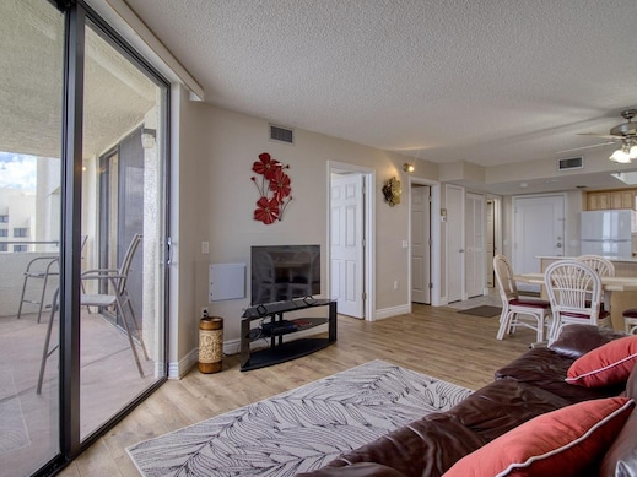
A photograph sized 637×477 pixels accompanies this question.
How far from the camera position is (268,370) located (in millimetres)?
3060

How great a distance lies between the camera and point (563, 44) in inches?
92.5

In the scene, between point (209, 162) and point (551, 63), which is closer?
point (551, 63)

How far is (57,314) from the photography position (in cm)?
180

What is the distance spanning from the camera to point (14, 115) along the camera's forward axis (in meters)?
1.63

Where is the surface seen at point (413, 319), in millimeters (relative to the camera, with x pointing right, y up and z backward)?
(1367, -1174, -5056)

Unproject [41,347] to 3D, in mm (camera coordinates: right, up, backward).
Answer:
(-1402, -552, -1754)

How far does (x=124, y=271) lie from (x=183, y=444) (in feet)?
4.53

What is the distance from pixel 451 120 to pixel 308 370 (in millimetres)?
3036

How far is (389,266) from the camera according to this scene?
5177mm

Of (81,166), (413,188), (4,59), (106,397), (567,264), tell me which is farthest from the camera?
(413,188)

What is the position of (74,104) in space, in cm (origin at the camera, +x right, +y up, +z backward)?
(-130, 71, -185)

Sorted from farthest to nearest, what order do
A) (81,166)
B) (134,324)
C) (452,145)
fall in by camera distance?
1. (452,145)
2. (134,324)
3. (81,166)

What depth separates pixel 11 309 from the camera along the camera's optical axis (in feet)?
5.31

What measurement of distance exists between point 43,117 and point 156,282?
148 centimetres

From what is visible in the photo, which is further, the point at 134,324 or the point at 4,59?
the point at 134,324

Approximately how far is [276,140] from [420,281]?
385 centimetres

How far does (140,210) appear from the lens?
285 cm

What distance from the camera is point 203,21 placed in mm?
2126

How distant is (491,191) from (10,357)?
8.12 meters

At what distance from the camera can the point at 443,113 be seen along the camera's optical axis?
366 centimetres

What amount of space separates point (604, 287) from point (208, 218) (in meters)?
3.88

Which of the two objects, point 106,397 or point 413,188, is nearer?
point 106,397
